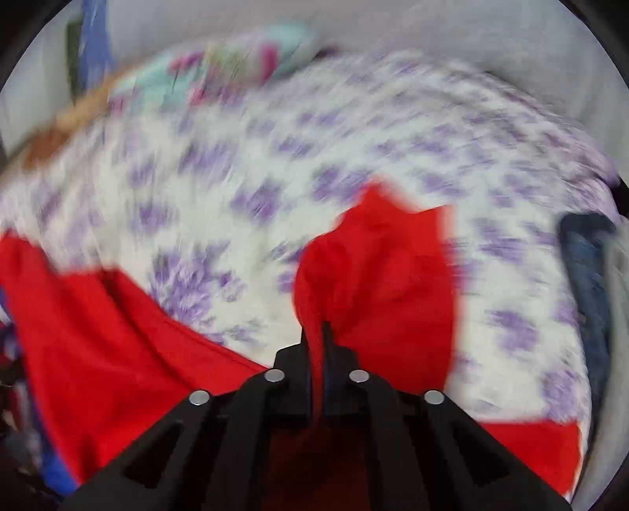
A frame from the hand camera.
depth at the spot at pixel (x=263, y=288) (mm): 157
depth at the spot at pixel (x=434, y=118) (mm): 367
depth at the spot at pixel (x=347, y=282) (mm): 142
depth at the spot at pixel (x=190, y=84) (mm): 303
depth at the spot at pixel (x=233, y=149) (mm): 251
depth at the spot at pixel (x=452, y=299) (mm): 143
